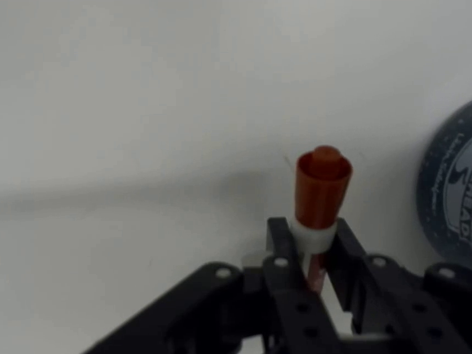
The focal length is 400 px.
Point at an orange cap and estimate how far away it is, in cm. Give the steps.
Location: (325, 169)
Opposite edges: (296, 186), (346, 188)
Apparent size = √((346 − 296)² + (188 − 186)²) = 50 px
Real size ≈ 1.6 cm
Depth = focal length × real size ÷ apparent size = 400 × 1.6 ÷ 50 = 12.8 cm
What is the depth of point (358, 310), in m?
0.133
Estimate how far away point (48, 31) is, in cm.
17.5
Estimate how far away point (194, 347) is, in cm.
11.0
